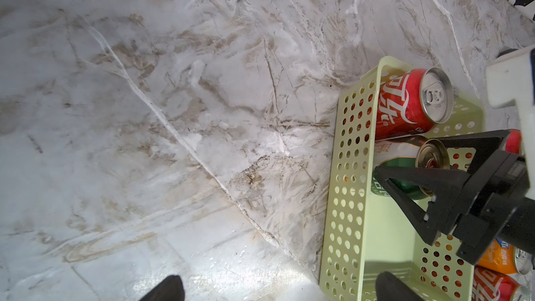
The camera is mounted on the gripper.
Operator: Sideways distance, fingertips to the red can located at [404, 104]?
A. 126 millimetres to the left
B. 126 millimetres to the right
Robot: B
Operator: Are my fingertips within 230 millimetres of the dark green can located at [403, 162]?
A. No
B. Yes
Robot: B
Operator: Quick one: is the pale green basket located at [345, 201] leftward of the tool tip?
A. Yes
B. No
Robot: B
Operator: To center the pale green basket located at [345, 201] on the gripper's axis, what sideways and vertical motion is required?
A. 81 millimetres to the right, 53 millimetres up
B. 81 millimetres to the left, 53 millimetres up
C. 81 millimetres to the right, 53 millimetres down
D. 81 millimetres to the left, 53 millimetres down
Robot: C
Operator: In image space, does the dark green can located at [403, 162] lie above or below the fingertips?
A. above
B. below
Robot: A
